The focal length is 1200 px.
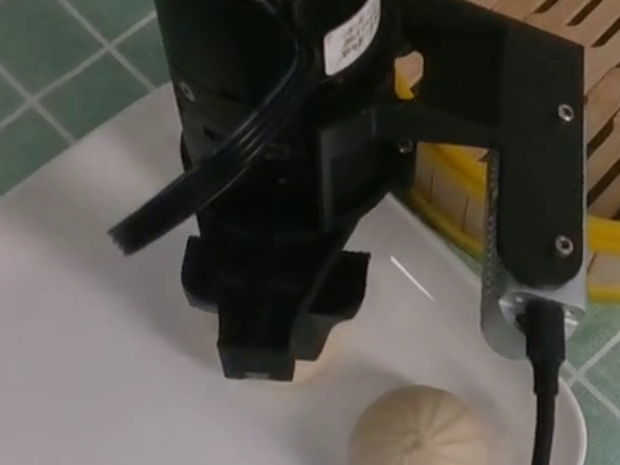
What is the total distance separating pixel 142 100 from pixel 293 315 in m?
0.187

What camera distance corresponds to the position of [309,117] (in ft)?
1.027

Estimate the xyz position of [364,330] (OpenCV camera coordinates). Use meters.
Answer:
(0.022, 0.040, 0.491)

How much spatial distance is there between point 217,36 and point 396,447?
0.194 metres

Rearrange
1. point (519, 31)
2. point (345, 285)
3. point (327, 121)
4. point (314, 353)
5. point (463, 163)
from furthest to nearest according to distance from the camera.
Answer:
point (463, 163) > point (314, 353) > point (345, 285) > point (519, 31) > point (327, 121)

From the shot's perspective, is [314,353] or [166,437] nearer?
[314,353]

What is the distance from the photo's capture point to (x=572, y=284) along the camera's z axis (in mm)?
309

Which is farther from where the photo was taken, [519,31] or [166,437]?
[166,437]

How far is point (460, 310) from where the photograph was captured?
19.00 inches

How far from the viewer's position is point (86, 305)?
0.503m

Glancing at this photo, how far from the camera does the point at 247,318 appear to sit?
1.180 feet

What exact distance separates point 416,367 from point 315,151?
0.178 metres

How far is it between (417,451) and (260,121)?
0.559 feet

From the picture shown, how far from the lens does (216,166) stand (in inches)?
12.14

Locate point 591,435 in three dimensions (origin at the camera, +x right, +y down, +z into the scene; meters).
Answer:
(0.112, 0.081, 0.470)

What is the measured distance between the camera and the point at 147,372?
19.27 inches

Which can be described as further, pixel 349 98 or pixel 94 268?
pixel 94 268

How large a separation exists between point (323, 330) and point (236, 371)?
0.117ft

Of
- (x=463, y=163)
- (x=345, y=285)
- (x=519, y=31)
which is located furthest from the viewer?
(x=463, y=163)

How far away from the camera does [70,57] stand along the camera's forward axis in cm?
55.5

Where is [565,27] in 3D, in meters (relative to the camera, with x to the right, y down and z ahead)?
(0.109, -0.089, 0.519)

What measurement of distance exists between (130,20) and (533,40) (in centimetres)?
25.3

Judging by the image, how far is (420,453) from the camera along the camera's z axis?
42.7 cm
